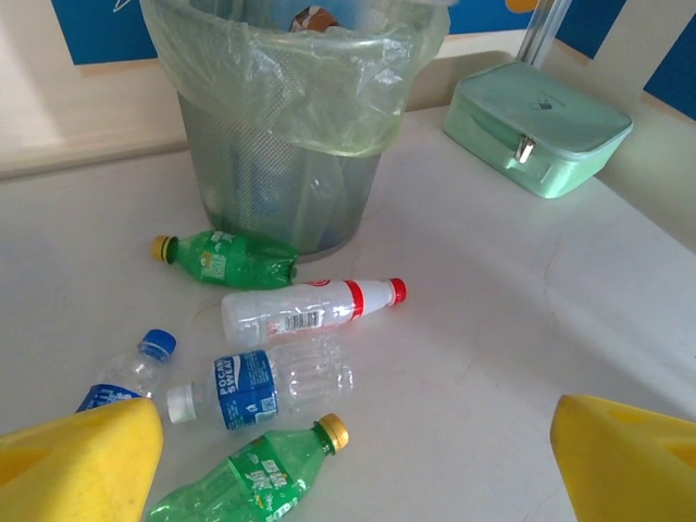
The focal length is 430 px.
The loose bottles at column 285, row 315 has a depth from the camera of 0.421m.
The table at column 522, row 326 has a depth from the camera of 0.513m.
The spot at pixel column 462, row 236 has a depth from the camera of 0.605m.
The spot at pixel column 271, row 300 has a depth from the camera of 0.424m.
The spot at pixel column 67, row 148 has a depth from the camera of 0.598m.
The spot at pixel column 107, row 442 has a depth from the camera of 0.075m.
